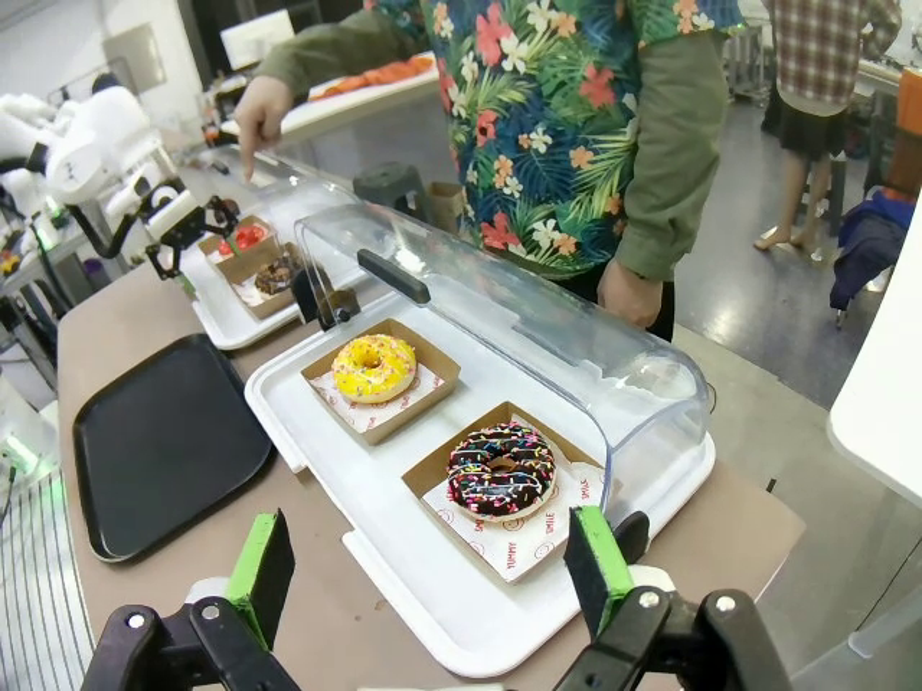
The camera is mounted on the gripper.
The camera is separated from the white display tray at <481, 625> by 368 millimetres.
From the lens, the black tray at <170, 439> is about 575 millimetres away.
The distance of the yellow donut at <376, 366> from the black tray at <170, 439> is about 282 millimetres.
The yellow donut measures 93 millimetres across.
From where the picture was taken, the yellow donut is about 582 millimetres away.
